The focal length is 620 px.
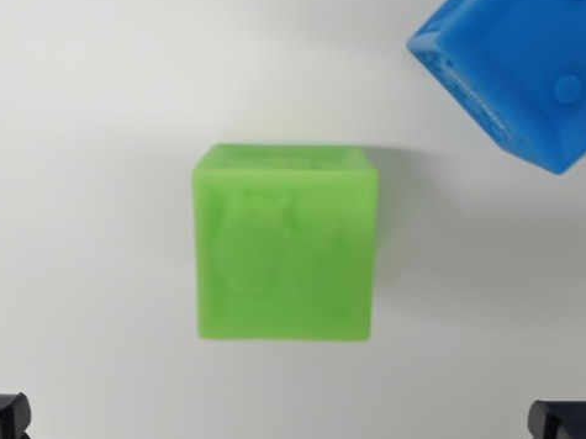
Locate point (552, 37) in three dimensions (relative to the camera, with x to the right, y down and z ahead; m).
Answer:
(0.071, -0.050, 0.176)

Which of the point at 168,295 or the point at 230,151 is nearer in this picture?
the point at 230,151

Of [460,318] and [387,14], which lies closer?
[387,14]

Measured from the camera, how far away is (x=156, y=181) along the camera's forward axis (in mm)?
235

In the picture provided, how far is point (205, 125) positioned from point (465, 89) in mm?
92

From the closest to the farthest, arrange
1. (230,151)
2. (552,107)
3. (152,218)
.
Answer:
(552,107)
(230,151)
(152,218)

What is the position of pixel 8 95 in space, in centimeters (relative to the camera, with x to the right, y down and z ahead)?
(-10.2, -4.4, 22.8)

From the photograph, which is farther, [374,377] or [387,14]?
[374,377]

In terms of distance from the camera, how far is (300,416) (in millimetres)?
258

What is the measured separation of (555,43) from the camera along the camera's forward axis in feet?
0.58

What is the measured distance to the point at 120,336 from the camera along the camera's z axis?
25.0cm

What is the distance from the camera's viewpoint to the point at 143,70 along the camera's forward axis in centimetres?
22.6

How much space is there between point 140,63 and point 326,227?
3.74 inches

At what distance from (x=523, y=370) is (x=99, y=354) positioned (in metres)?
0.17

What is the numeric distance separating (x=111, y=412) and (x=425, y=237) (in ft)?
0.48

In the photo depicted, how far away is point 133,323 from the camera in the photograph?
24.9 centimetres

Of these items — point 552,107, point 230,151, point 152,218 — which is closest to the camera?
point 552,107

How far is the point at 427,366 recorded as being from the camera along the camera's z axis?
25.3cm

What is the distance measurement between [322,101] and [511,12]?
2.91 inches

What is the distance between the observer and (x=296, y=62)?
0.23 metres

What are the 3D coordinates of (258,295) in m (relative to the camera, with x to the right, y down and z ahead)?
(-0.011, 0.023, 0.191)

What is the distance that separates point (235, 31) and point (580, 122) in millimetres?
117

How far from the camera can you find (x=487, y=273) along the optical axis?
243mm
